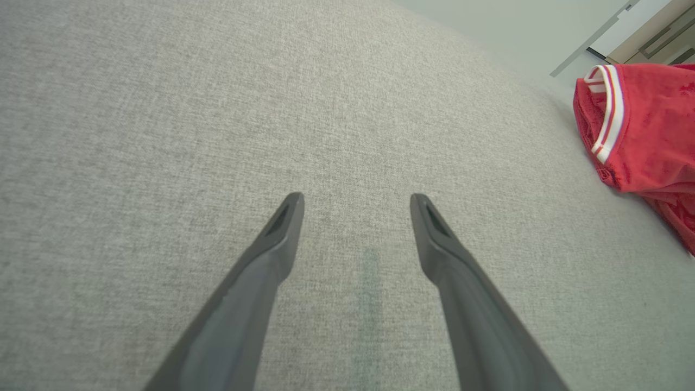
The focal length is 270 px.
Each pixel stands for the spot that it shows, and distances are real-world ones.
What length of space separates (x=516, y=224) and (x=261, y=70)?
18.5 cm

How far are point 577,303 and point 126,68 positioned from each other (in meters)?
0.292

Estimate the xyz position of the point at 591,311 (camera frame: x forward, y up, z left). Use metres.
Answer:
(0.171, -0.084, -0.165)

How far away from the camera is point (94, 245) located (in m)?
0.089

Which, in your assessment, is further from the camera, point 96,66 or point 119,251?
point 96,66

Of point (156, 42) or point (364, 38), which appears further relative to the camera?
point (364, 38)

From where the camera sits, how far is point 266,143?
0.129m

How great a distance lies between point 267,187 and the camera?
120 mm

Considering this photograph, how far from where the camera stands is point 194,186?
0.357 feet

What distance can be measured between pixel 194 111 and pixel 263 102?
0.109 feet

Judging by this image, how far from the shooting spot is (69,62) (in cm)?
11.0

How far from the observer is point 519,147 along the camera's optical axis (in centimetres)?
21.5

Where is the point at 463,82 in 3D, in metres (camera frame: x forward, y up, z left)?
(0.236, 0.095, -0.105)

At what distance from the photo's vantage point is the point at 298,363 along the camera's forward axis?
0.100 metres

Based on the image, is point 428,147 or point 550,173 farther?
point 550,173

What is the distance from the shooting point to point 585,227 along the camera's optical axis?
205mm

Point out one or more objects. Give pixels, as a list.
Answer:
- garment (646, 125)

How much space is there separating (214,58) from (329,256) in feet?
0.401
